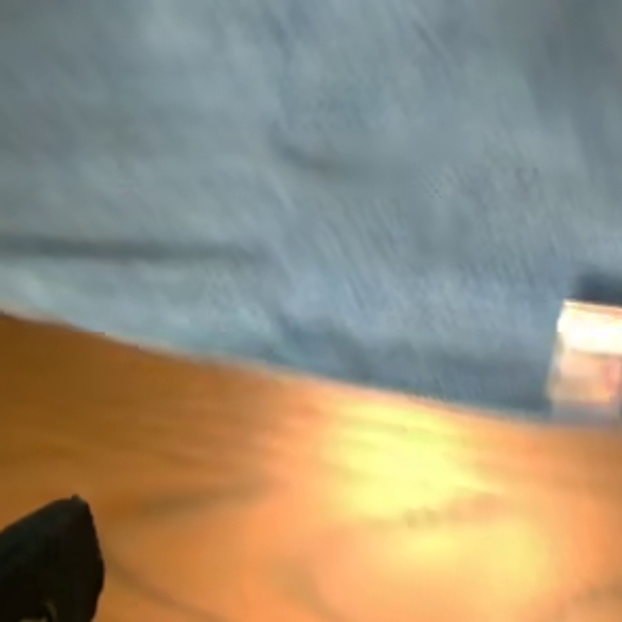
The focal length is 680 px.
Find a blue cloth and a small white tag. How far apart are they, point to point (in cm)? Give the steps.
Blue cloth: at (307, 141), depth ≈ 22.0 cm
Small white tag: at (602, 330), depth ≈ 20.9 cm
Difference across the image ≈ 11.0 cm
Depth difference = 22.0 - 20.9 = 1.1 cm
Distance = sqrt(difference across the image^2 + depth difference^2) = sqrt(11.0^2 + 1.1^2) = 11.1 cm
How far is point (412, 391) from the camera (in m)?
0.23
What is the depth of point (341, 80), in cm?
21.1
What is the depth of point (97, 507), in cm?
28.8
